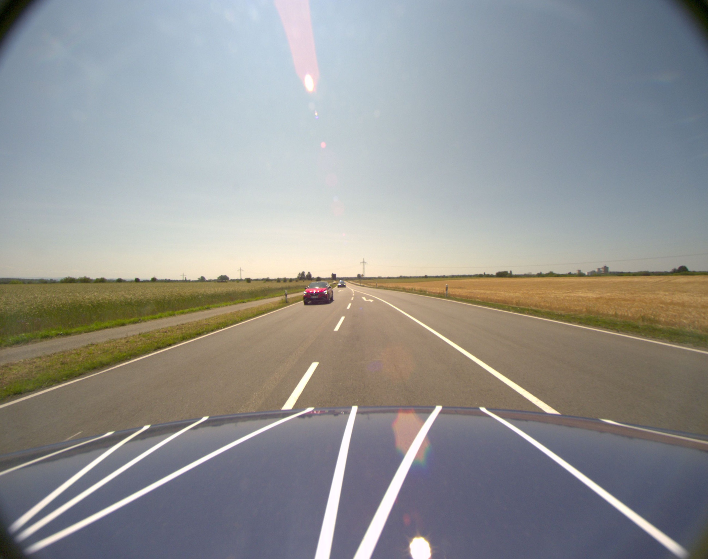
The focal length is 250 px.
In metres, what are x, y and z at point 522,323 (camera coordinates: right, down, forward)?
(5.66, 1.38, 8.40)

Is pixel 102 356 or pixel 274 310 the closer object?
pixel 102 356

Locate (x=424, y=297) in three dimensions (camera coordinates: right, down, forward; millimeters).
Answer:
(5618, 1232, 20263)

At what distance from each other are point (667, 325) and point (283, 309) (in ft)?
63.9

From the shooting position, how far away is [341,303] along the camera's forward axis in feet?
59.5

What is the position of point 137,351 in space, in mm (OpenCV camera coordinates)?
(-5599, 1779, 6378)

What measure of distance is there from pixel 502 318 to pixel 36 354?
1466cm

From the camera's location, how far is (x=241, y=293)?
2494 cm

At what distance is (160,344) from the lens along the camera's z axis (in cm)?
716

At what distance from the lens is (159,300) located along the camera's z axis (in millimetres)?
15007

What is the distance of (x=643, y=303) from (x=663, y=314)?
7.88 m

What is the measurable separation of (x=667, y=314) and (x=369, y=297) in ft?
58.4

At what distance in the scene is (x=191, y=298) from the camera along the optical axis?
58.9ft

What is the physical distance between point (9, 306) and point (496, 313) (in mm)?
20538

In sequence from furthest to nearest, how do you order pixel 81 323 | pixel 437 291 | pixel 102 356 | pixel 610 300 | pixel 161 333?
pixel 437 291 → pixel 610 300 → pixel 81 323 → pixel 161 333 → pixel 102 356

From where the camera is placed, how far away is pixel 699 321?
10817 mm

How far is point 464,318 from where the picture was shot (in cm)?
970

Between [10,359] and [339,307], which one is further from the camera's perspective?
[339,307]

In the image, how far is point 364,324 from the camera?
30.8 feet

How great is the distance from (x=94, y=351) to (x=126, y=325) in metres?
5.38

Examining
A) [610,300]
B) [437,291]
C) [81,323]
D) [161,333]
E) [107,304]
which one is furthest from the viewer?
[437,291]

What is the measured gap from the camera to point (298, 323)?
10486 mm

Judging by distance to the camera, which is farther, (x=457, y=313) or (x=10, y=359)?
(x=457, y=313)
